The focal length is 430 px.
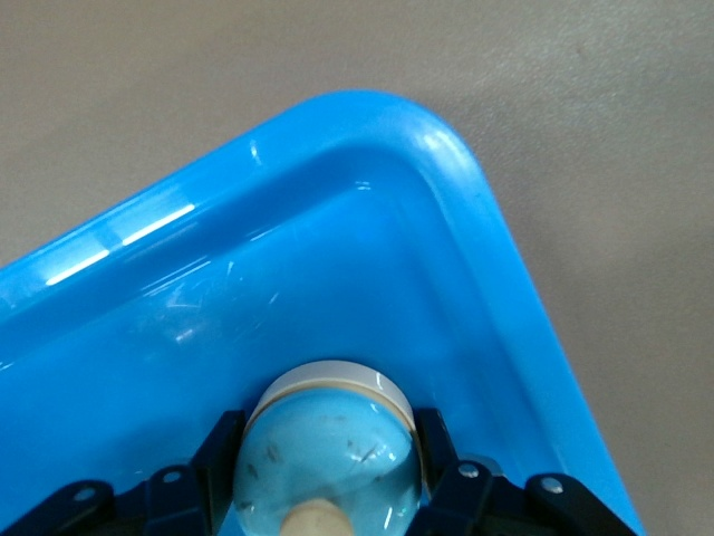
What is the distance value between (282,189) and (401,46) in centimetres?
6.2

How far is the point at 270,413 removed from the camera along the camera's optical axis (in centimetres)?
12.9

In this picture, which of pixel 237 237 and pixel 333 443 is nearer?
pixel 333 443

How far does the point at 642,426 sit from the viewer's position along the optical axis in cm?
15.3

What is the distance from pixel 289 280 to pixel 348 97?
0.216 ft

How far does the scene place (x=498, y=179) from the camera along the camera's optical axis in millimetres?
143

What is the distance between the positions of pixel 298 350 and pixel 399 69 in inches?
3.98

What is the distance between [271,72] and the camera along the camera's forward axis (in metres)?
0.144

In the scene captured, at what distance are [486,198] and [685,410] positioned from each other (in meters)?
0.113

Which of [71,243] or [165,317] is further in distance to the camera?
[165,317]

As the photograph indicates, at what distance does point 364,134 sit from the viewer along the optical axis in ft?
0.367

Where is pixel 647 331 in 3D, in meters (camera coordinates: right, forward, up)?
(0.099, 0.147, -0.021)

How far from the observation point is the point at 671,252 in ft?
0.468

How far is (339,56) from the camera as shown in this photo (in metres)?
0.141

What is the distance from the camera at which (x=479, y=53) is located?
0.138 m

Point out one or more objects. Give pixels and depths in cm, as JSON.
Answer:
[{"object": "blue bell", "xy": [328, 458], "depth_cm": 11.6}]

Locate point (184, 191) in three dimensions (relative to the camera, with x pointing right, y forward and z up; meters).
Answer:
(-0.046, 0.114, 0.021)
